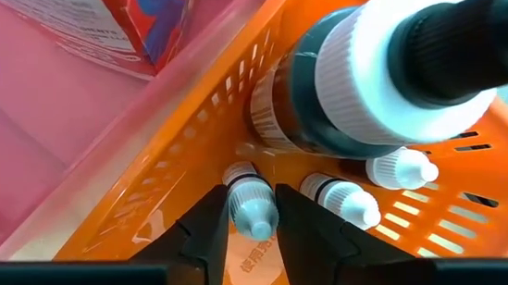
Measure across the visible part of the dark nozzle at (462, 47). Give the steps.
Real size: about 1.3 cm
Edges: (450, 4), (476, 93)
Size in the image = sqrt((476 - 450)^2 + (93 - 4)^2) = 93 px
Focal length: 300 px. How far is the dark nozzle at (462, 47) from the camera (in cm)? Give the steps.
Distance from the camera = focal length * real size / size in the image = 300 * 1.3 / 93 = 4.2 cm
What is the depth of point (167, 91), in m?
0.14
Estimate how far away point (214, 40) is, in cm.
14.1
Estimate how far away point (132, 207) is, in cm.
10.8
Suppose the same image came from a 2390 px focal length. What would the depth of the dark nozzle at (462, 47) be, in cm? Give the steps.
Distance from the camera = focal length * real size / size in the image = 2390 * 1.3 / 93 = 33.4 cm
